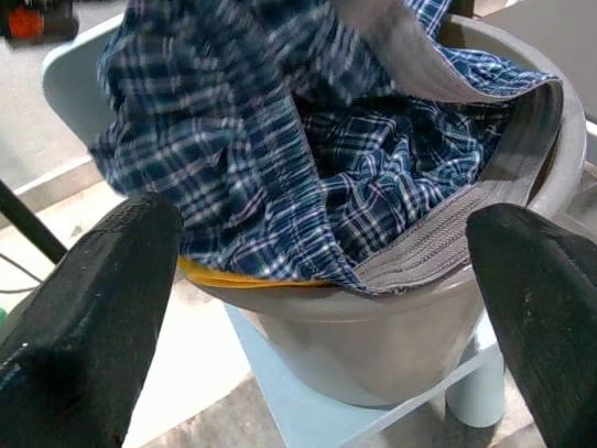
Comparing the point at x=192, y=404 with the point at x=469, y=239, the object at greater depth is the point at x=192, y=404.
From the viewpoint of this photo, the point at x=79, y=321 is 6 cm away.
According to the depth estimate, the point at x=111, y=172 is 26 cm from the camera.
